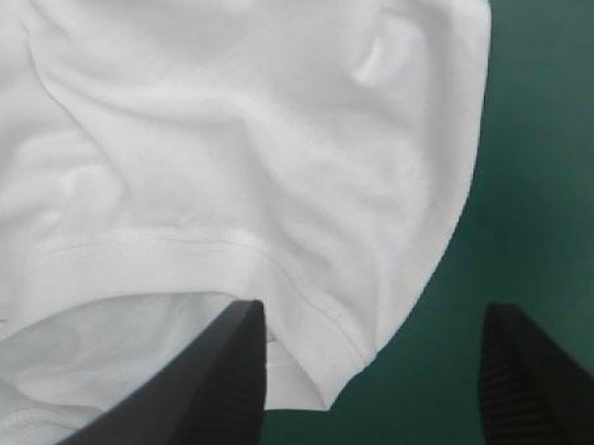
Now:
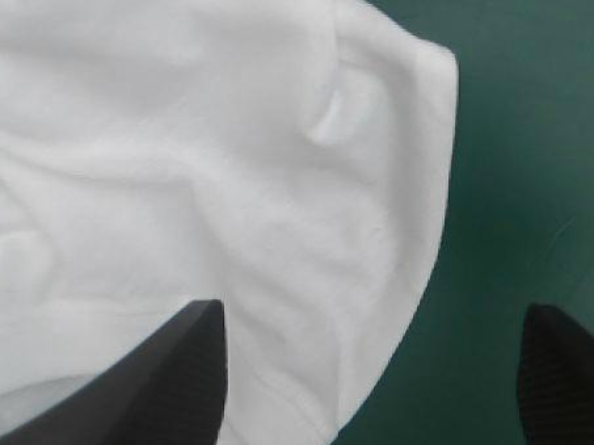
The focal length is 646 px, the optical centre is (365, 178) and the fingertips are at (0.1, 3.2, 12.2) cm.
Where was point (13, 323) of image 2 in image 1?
[87, 245]
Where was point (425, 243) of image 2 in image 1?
[457, 180]
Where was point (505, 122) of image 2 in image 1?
[534, 66]
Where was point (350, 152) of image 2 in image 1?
[390, 95]
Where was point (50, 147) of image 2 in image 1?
[118, 88]
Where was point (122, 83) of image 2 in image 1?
[184, 29]
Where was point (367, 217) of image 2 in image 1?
[404, 157]
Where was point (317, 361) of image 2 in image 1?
[359, 286]
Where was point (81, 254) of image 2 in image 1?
[147, 185]
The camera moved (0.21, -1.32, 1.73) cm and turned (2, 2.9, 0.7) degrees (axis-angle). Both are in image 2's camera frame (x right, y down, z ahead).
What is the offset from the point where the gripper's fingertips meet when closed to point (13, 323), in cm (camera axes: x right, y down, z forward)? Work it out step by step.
In image 1: (87, 245)
Lens distortion: small
Corrected for the turn = (87, 245) rotated by (-2, -2.9, -0.7) degrees = (47, 273)
Parallax in y = 273 - 323 = -50 px
Pixels from centre = 273 - 178 = 95 px
Depth = (focal length · move down - pixels from centre · move ahead) / parallax = (646 · (-1.32) - 95 · 1.73) / (-50) = (-852.72 - 164.35) / (-50) = -1017.07 / (-50) = 20.3 cm
Right of the camera = (x - centre x) · depth / focal length = (13 - 365) · 20.3 / 646 = -11.1 cm
Down from the camera = (y - centre y) · depth / focal length = (323 - 178) · 20.3 / 646 = 4.6 cm
Offset = (right, down, depth) - fingertips = (-11.1, 4.6, 20.3) - (0.1, 3.2, 12.2) = (-11.2, 1.4, 8.1) cm
Between the fingers? no
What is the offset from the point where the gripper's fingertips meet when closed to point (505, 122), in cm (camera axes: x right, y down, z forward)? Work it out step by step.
In image 1: (534, 66)
Lens distortion: small
Corrected for the turn = (534, 66) rotated by (-2, -2.9, -0.7) degrees = (497, 88)
Parallax in y = 88 - 122 = -34 px
Pixels from centre = 88 - 178 = -90 px
Depth = (focal length · move down - pixels from centre · move ahead) / parallax = (646 · (-1.32) - (-90) · 1.73) / (-34) = (-852.72 - (-155.7)) / (-34) = -697.02 / (-34) = 20.5 cm
Right of the camera = (x - centre x) · depth / focal length = (505 - 365) · 20.5 / 646 = 4.4 cm
Down from the camera = (y - centre y) · depth / focal length = (122 - 178) · 20.5 / 646 = -1.8 cm
Offset = (right, down, depth) - fingertips = (4.4, -1.8, 20.5) - (0.1, 3.2, 12.2) = (4.3, -5.0, 8.3) cm
Between the fingers? no
